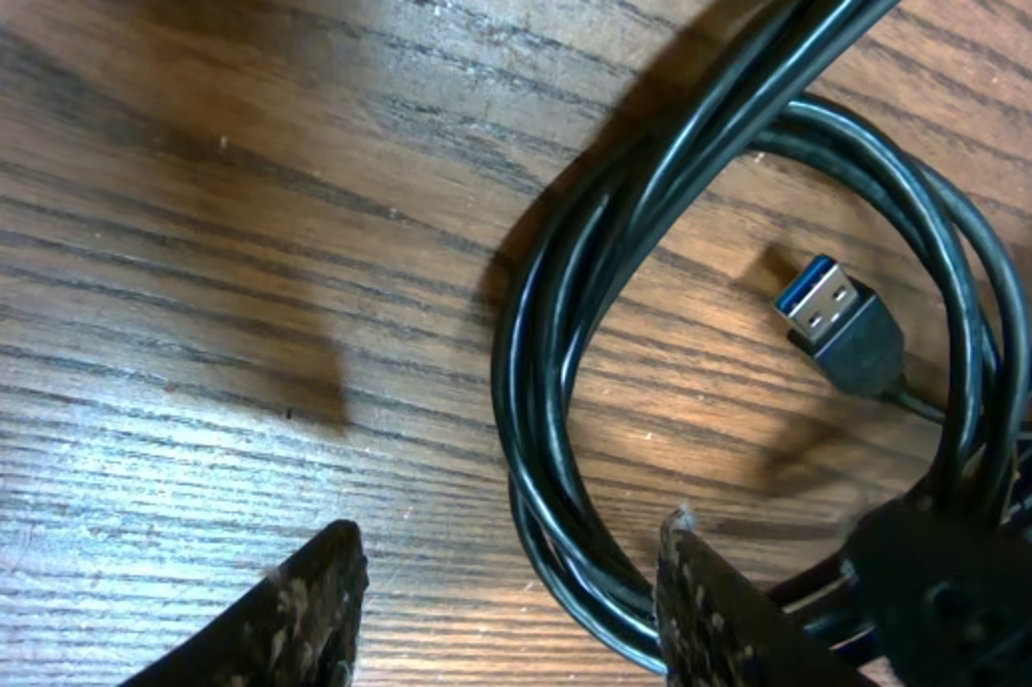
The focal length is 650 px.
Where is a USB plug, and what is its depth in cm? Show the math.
Pixel: (847, 334)
Endpoints: (816, 362), (880, 298)
Span in pixels = √((880 - 816)² + (362 - 298)²) = 91 px
Physical span ≈ 1.5 cm
Depth = focal length × physical span / span in pixels = 650 × 1.5 / 91 = 10.7 cm
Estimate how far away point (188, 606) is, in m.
0.114
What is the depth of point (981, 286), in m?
0.133
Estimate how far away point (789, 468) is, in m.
0.147
